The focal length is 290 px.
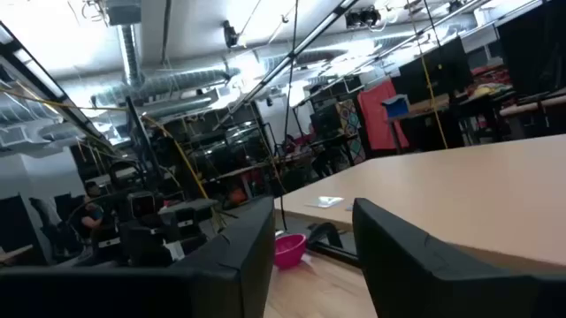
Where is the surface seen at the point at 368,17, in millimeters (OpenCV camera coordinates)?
(1497, -2603, 5196)

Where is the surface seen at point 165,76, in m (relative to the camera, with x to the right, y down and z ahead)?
(-1.897, -1.326, 4.522)

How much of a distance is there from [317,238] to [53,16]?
3663mm

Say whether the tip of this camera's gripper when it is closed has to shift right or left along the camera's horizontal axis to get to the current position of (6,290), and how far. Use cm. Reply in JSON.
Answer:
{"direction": "left", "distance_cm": 4.5}

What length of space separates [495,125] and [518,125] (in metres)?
0.504

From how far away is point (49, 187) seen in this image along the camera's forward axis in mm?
4505

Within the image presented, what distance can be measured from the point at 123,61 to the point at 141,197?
4111mm

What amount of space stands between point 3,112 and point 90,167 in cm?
140.0

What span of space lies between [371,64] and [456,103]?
3.620 m

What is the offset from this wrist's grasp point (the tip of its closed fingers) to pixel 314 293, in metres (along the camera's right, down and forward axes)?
(0.042, 0.229, 0.421)

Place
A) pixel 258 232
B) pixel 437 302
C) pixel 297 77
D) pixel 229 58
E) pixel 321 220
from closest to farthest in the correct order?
pixel 437 302, pixel 258 232, pixel 321 220, pixel 229 58, pixel 297 77

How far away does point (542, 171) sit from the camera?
647 mm

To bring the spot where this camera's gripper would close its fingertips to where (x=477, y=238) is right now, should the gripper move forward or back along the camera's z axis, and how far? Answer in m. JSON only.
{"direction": "forward", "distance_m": 0.358}

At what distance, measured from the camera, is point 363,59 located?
578.7cm

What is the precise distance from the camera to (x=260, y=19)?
4.182 metres

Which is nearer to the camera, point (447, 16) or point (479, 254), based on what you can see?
point (479, 254)

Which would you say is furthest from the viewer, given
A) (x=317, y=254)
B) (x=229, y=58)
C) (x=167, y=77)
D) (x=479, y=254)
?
(x=229, y=58)

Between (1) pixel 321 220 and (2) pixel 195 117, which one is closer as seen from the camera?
(1) pixel 321 220

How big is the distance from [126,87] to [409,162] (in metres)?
4.397

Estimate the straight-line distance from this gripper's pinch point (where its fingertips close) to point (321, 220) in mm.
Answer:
801

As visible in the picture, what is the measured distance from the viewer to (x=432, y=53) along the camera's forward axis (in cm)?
253.0

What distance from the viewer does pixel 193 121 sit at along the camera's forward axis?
5607 millimetres

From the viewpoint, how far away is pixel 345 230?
771 millimetres

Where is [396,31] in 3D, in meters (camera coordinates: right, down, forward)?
(2.212, -2.580, 5.712)

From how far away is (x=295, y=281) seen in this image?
604 millimetres

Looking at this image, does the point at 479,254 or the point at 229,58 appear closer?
the point at 479,254

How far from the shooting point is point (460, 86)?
251.3 centimetres
